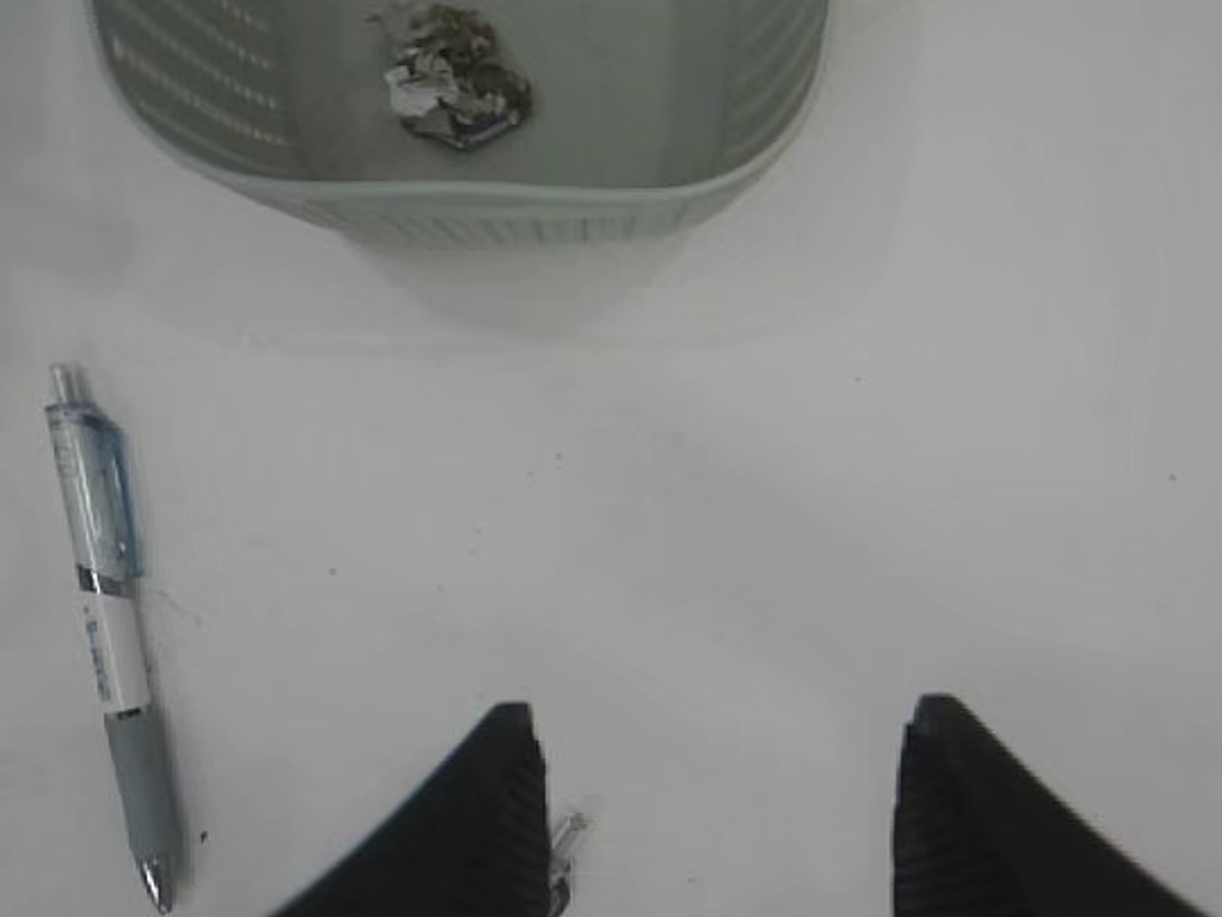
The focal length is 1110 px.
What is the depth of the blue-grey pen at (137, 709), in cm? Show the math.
True span ~ 14.8 cm
Edge pixels: (73, 367), (174, 901)
Span in the image = sqrt((174 - 73)**2 + (901 - 367)**2) = 543 px
Distance from the camera = focal length * true span / span in the image = 1110 * 14.8 / 543 = 30.3 cm
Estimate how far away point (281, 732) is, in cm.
31.1
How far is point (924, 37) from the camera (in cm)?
33.1
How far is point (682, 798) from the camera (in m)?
0.321
